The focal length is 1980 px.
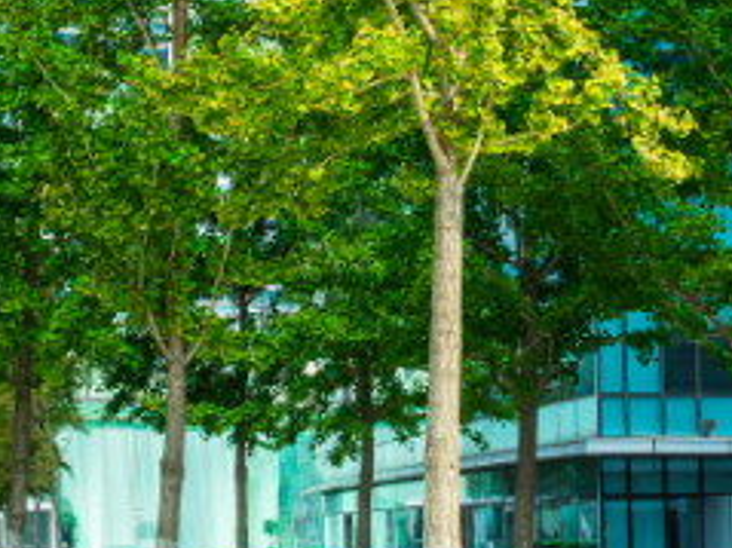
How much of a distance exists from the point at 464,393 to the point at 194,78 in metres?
11.3

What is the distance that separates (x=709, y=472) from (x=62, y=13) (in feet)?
74.8

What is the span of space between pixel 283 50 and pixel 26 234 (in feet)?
25.1

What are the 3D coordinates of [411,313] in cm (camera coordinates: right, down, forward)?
(55, 48, 2397)

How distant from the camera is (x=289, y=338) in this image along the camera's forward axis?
19.9m

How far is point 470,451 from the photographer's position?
46011 mm

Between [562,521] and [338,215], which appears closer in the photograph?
[338,215]

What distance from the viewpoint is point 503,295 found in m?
23.0

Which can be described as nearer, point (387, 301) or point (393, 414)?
point (387, 301)

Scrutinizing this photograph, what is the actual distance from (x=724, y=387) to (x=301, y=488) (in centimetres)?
3752

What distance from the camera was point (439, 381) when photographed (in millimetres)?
13980

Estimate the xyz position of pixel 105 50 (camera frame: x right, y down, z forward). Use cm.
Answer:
(-282, -242, 2128)

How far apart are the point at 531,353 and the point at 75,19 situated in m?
7.58

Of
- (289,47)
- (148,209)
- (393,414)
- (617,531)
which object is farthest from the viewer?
(617,531)

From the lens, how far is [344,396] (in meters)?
35.1

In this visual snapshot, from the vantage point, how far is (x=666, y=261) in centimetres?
1970

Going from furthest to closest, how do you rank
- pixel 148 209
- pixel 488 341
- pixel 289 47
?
1. pixel 488 341
2. pixel 148 209
3. pixel 289 47

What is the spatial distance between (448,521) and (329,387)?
16223 millimetres

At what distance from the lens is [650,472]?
39.3 m

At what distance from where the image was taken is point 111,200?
1883 centimetres

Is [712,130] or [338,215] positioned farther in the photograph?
[338,215]

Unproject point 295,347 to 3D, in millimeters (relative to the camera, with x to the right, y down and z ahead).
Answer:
(-736, 762, 20452)

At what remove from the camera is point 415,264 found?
2334 cm
